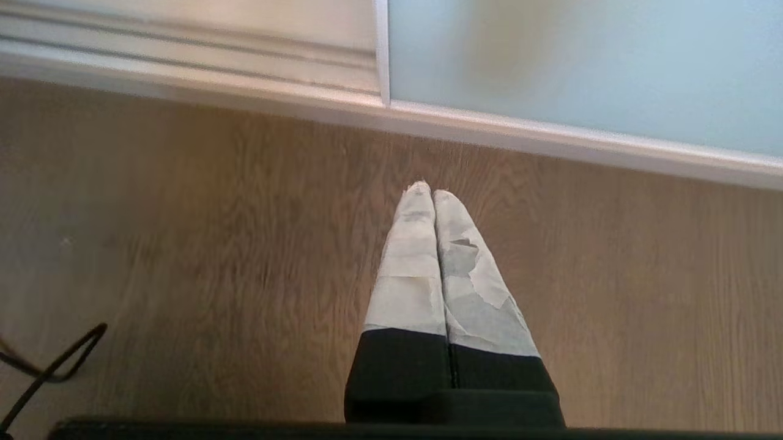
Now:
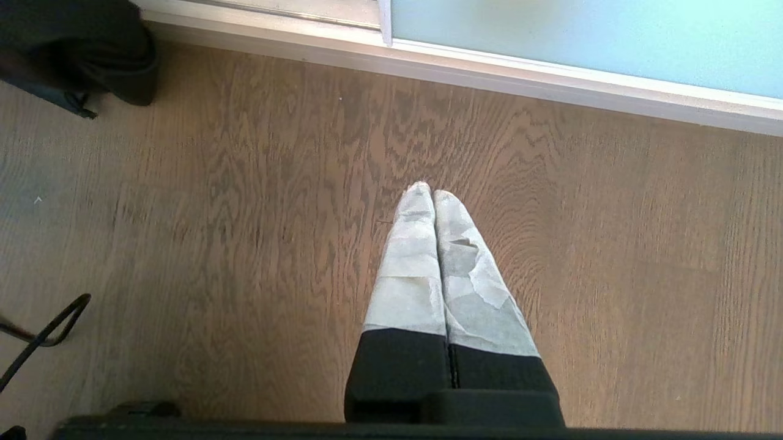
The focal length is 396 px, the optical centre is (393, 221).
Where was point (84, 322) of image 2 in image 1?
[94, 359]
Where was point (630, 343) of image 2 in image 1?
[620, 377]
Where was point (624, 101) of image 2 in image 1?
[595, 153]
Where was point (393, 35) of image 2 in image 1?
[391, 97]
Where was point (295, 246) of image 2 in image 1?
[300, 284]
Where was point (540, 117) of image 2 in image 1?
[522, 167]
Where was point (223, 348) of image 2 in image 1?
[227, 384]
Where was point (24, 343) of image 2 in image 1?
[33, 379]
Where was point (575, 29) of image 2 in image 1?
[543, 92]
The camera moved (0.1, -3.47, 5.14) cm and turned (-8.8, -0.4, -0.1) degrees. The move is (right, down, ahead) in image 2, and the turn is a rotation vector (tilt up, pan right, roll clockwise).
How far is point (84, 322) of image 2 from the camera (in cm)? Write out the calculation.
In image 1: (94, 359)
Lens distortion: small
With the camera's turn undone = (94, 359) rotated by (8.8, 0.4, 0.1) degrees = (110, 293)
Shift in y = 293 - 322 = -29 px
Pixels from centre = 293 - 221 = 72 px
Depth = (focal length × move down - pixels from centre × move ahead) / shift = (396 × (-3.47) - 72 × 5.14) / (-29) = (-1374.12 - 370.08) / (-29) = -1744.2 / (-29) = 60.1 cm
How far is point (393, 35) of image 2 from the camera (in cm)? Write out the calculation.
In image 1: (391, 97)
Lens distortion: small
With the camera's turn undone = (391, 97) rotated by (8.8, 0.4, 0.1) degrees = (394, 26)
Shift in y = 26 - 35 = -9 px, too small to triangulate
Depth ≈ 50.9 cm
